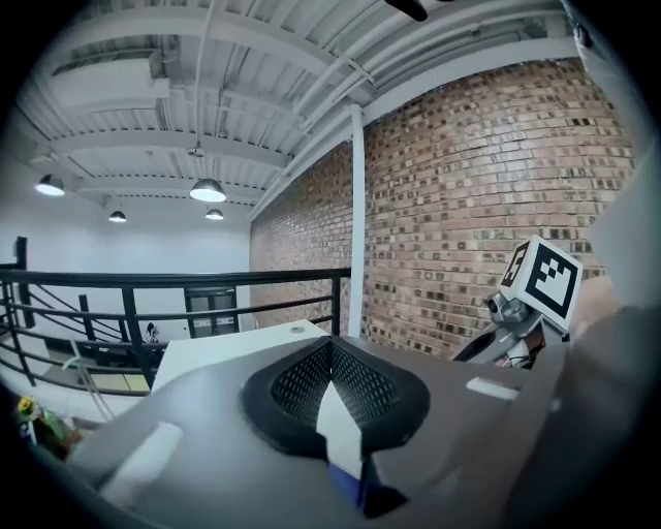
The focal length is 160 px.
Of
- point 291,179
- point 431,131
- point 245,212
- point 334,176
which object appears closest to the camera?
point 431,131

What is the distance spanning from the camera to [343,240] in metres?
1.51

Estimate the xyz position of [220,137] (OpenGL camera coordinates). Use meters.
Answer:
(-1.780, 2.008, -1.816)

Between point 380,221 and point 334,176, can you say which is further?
point 334,176

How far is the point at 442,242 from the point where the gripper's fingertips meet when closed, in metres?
0.98

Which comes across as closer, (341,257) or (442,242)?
(442,242)

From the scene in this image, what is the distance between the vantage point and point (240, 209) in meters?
5.18

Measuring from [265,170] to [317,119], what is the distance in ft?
7.67

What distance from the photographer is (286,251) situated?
2630mm

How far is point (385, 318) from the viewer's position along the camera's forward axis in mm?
1116

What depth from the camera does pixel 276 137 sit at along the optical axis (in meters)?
2.09

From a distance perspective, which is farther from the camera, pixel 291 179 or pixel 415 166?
pixel 291 179

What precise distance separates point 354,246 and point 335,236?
50.2 centimetres

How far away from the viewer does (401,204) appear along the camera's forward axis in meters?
1.02

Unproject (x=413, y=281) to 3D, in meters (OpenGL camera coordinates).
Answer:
(0.552, -0.134, -0.958)

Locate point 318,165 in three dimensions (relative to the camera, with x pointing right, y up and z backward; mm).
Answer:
(-155, 1278, -1888)

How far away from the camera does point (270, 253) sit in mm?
3426

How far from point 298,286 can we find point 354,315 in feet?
4.20

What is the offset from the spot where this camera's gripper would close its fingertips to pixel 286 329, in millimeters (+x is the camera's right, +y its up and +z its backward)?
(-199, -244, -529)

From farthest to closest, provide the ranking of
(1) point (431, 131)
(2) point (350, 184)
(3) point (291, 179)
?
(3) point (291, 179) > (2) point (350, 184) > (1) point (431, 131)

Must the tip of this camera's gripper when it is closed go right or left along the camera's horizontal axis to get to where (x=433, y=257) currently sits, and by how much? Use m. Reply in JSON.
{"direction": "right", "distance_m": 0.624}

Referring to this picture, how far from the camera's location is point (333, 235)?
163.4 cm

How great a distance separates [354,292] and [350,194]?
92.1cm

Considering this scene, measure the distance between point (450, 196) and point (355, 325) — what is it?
1.10 m

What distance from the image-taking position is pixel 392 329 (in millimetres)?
1061

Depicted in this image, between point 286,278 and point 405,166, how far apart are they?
116.6 cm

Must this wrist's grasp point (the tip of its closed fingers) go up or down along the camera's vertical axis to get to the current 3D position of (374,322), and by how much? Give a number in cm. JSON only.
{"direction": "down", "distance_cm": 44.9}
